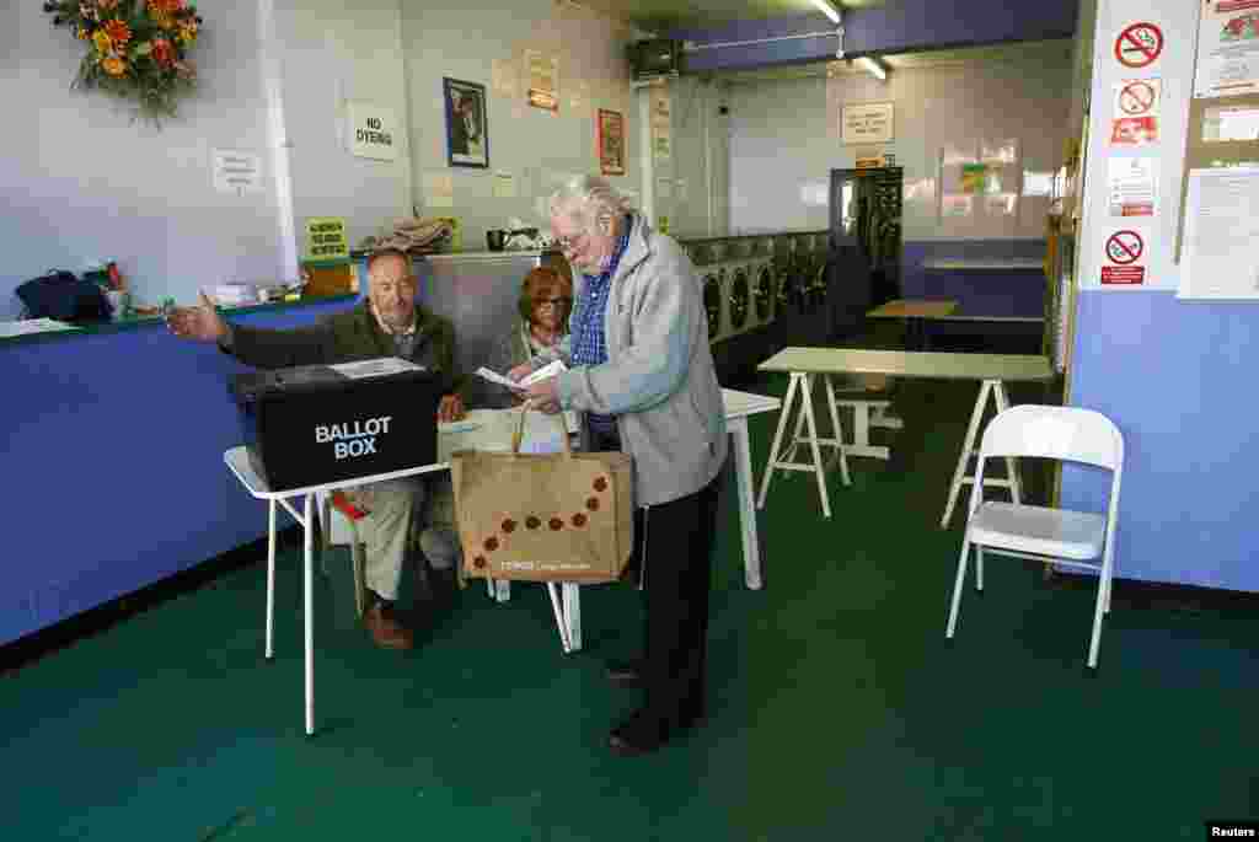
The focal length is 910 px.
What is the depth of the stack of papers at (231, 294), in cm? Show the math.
Opposite edges: (205, 295), (256, 292)
True size ≈ 22.8 cm
Apparent size = √((256 − 205)² + (295 − 292)²) = 51 px
Distance = focal length × true size ÷ apparent size = 910 × 22.8 ÷ 51 = 406.8 cm
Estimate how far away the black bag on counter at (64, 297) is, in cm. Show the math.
Opposite edges: (15, 293), (112, 305)
True size ≈ 36.5 cm
Apparent size = √((112 − 15)² + (305 − 293)²) = 98 px
Distance = focal length × true size ÷ apparent size = 910 × 36.5 ÷ 98 = 338.9 cm
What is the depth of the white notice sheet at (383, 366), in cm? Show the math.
Opposite edges: (328, 366), (425, 369)
True size ≈ 27.9 cm
Apparent size = √((425 − 328)² + (369 − 366)²) = 97 px
Distance = focal length × true size ÷ apparent size = 910 × 27.9 ÷ 97 = 261.7 cm
